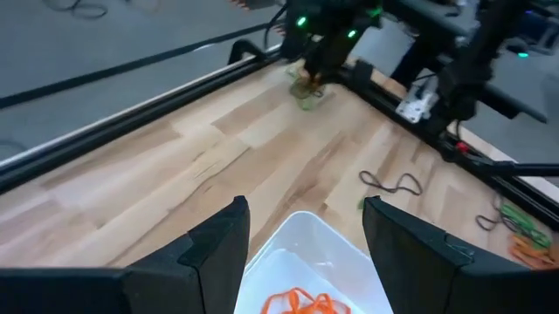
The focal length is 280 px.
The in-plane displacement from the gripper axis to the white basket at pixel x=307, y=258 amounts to 2.1 centimeters right and 17.8 centimeters down.
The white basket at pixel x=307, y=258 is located 26.1 centimeters from the end effector's fingertips.
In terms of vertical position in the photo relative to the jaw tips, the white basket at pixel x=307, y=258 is further down.
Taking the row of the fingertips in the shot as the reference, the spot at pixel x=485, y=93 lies above it.
